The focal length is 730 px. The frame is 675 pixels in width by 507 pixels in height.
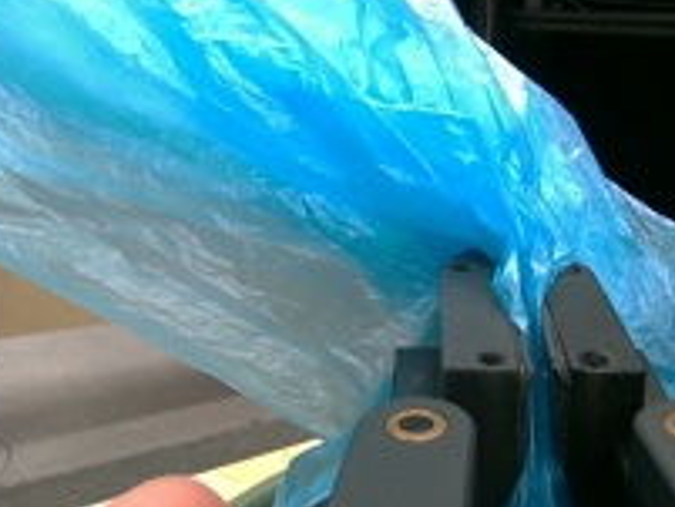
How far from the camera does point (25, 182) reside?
5.49 inches

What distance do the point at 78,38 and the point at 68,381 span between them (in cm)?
217.2

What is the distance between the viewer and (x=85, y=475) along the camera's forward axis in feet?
5.610

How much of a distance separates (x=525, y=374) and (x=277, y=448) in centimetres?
182.7

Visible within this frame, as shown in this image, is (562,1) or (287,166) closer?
(287,166)

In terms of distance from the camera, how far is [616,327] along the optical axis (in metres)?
0.086

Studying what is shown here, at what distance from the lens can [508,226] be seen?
112mm

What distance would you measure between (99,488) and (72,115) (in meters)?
1.672

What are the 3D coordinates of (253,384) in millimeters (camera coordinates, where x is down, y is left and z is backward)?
(24, 15, -139)

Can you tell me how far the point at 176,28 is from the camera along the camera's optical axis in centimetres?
12.7

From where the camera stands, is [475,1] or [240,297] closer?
[240,297]

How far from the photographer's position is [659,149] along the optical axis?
50.12 inches

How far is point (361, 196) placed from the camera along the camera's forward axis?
12.4cm

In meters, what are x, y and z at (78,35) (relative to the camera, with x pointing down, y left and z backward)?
(-0.036, 0.042, -0.130)

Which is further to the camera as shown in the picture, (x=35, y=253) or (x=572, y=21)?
(x=572, y=21)

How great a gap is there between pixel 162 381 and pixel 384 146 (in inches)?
84.67

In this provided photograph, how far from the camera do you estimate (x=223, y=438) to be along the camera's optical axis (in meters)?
1.872

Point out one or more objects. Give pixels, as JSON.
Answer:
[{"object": "film", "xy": [152, 122]}]
